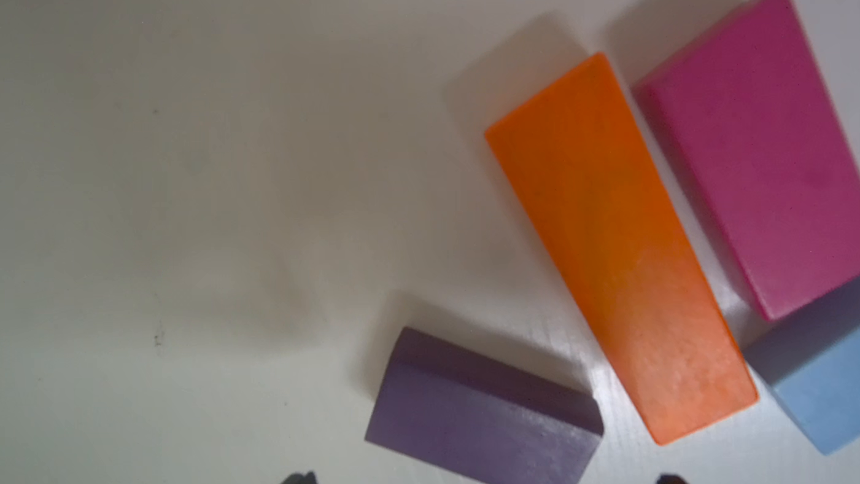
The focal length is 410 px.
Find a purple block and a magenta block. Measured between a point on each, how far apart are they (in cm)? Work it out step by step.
Purple block: at (463, 411), depth ≈ 10.9 cm
Magenta block: at (738, 107), depth ≈ 8.1 cm
Gap in the image plane ≈ 8.6 cm
Depth gap = 10.9 − 8.1 = 2.8 cm
Distance = √(gap in the image plane² + depth gap²) = √(8.6² + 2.8²) = 9.0 cm
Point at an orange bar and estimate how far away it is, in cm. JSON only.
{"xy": [569, 148], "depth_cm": 8.6}
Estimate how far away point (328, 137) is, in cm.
10.2
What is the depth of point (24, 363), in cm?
12.9
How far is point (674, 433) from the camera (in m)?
0.108
